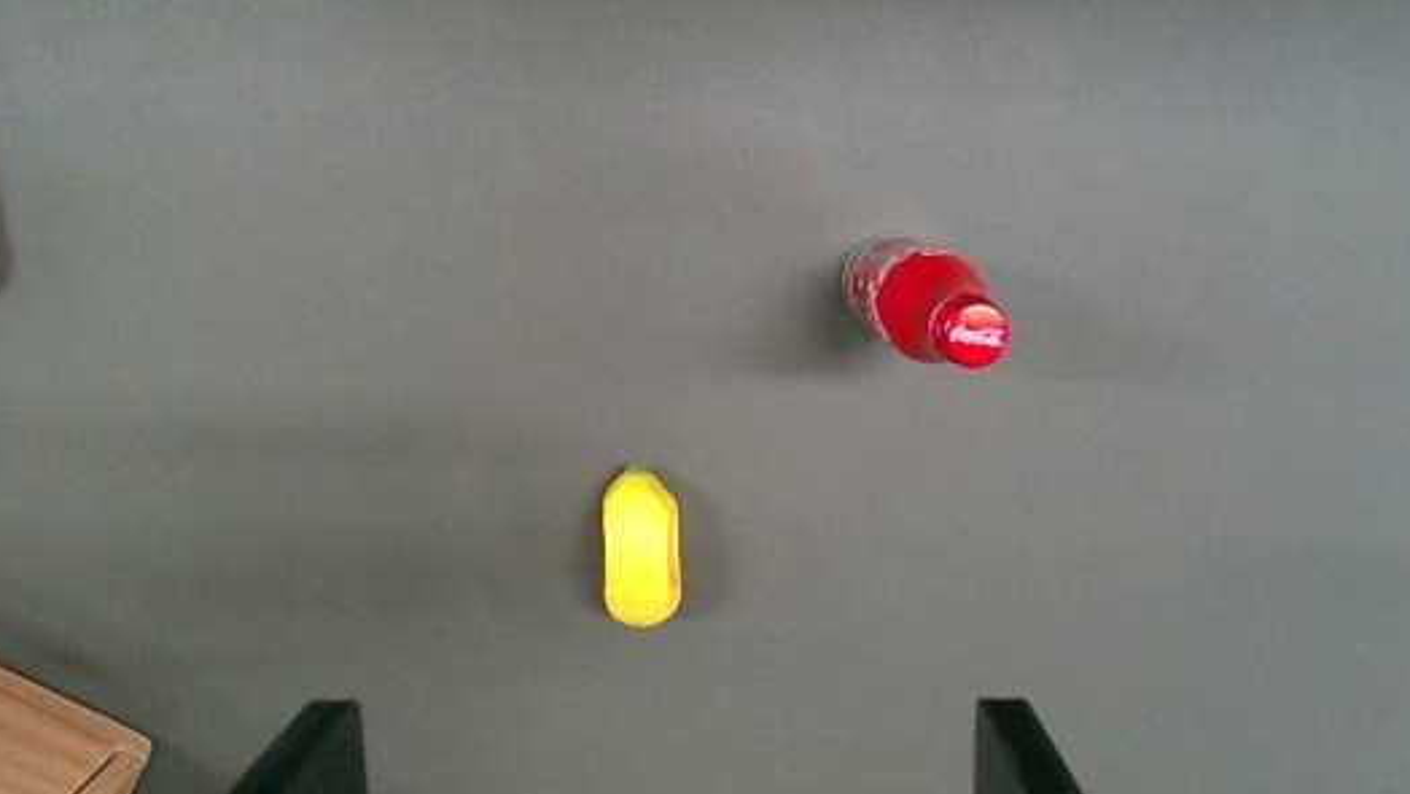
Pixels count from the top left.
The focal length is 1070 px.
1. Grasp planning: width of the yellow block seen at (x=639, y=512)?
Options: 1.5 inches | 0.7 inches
1.5 inches
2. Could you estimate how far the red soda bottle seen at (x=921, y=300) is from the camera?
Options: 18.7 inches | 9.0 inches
18.7 inches
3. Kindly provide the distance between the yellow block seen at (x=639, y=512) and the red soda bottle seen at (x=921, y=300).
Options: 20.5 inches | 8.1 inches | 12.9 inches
8.1 inches
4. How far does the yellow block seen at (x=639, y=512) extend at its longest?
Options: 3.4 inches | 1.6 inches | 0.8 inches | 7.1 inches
3.4 inches
